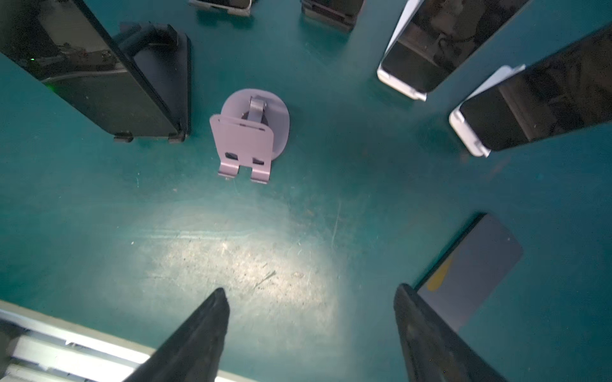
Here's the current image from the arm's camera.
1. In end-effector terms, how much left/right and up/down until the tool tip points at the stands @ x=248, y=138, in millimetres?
59 millimeters to the left, 30 millimeters up
